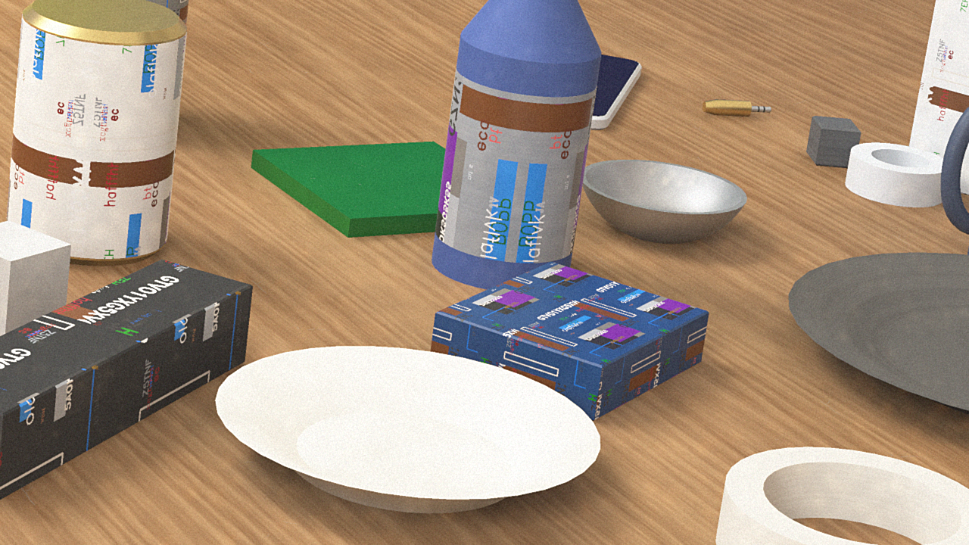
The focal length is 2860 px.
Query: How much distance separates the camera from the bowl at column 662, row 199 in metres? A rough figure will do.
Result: 1.5 m
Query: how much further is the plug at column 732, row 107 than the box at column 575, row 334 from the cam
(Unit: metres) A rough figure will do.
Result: 0.5 m
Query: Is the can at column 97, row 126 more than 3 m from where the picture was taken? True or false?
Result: False
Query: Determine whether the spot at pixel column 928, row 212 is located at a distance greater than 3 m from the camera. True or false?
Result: False
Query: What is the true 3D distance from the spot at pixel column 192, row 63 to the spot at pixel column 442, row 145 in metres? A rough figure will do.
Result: 0.2 m
